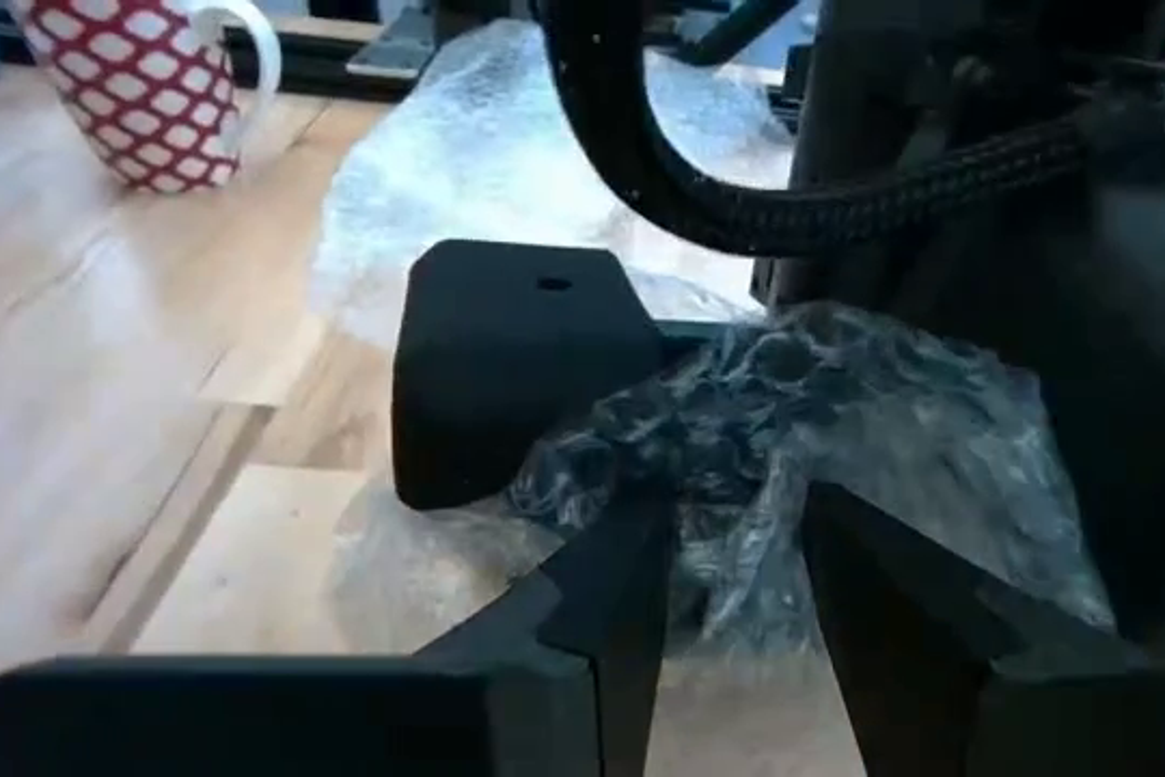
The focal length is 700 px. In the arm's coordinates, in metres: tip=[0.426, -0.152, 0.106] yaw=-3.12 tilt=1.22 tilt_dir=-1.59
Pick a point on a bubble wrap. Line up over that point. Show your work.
Bubble wrap: at (717, 538)
Going straight down, the gripper lands at: (746, 522)
Error right in the image ≈ -0.004 m
Error up in the image ≈ -0.001 m
Image right, in the arm's axes = (cos(yaw), sin(yaw)) = (cos(-3.12), sin(-3.12)) = (-1.000, -0.022)
Image up, in the arm's axes = (-sin(yaw), cos(yaw)) = (0.022, -1.000)
Move = error right * image right + error up * image up = -0.004 * (-1.000, -0.022) + (-0.001) * (0.022, -1.000) = (0.004, 0.001) m
Goal = tip + move = (0.426, -0.152) + (0.004, 0.001) = (0.430, -0.151) m
Distance to move = sqrt(0.004^2 + 0.001^2) = 0.004 m
Lined up to begin with (within 0.02 m)? 0.004 < 0.02, so yes
